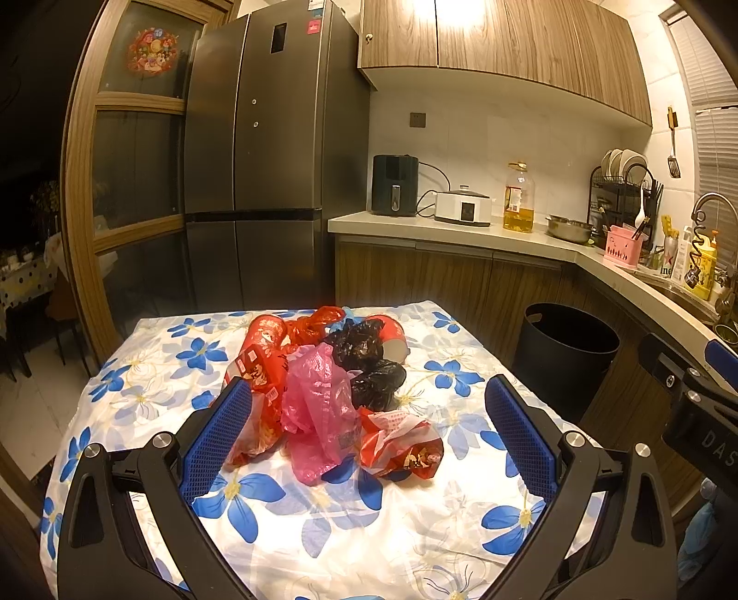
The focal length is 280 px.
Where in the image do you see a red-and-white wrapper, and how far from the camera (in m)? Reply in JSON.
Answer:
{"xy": [401, 443], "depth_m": 0.250}

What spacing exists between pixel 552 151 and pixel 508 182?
42.9 cm

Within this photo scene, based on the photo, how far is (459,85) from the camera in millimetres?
1067

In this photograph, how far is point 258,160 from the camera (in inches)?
35.76

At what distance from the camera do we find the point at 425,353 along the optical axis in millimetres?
501

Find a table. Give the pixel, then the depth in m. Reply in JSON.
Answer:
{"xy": [152, 369], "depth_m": 0.365}

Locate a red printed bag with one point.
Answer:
(258, 383)

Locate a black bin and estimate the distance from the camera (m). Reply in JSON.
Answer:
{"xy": [565, 351], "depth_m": 0.383}

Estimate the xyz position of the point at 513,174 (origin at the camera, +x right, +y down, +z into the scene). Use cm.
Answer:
(69.2, -60.4, 112.6)

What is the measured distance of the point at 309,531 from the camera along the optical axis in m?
0.192

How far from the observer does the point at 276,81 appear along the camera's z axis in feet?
2.539

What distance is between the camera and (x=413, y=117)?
1308mm

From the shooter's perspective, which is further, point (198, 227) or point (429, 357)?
point (198, 227)

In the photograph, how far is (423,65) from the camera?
0.906m

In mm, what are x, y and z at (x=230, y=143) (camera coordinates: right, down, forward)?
(-538, -626, 906)

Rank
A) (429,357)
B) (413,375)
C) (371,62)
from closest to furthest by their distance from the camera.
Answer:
(413,375) < (429,357) < (371,62)

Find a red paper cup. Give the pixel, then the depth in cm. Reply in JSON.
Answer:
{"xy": [392, 337], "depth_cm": 42.7}

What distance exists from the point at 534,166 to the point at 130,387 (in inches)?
70.51

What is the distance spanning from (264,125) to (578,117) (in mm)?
1620

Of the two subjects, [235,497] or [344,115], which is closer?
[235,497]

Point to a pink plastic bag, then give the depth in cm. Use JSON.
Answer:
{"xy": [318, 406], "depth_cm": 24.5}

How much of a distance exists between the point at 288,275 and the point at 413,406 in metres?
0.818

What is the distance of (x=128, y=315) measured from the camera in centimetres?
95.0
